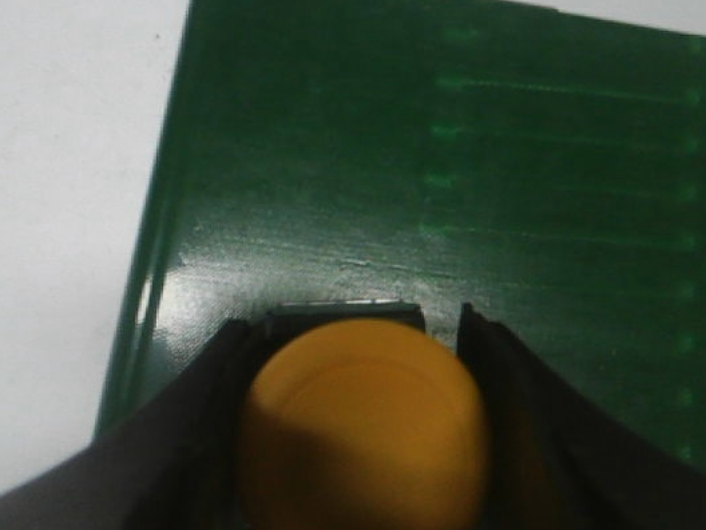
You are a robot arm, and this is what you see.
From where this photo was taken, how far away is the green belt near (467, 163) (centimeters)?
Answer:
18.9
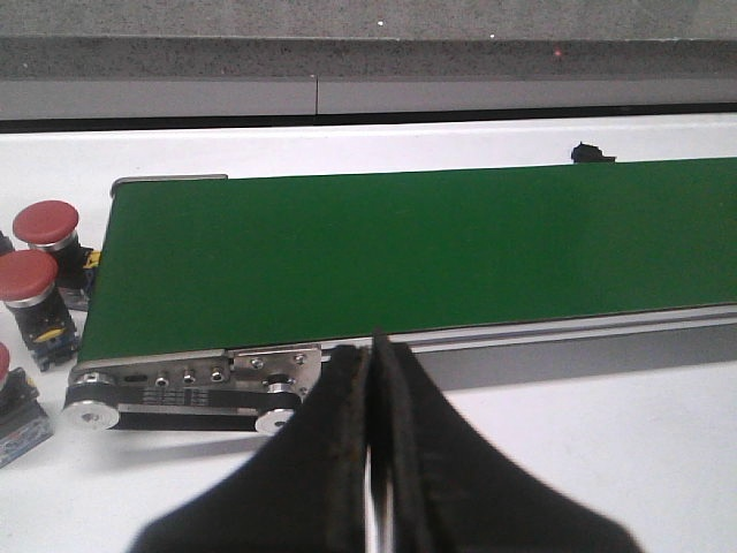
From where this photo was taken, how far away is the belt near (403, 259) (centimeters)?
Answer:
37.1
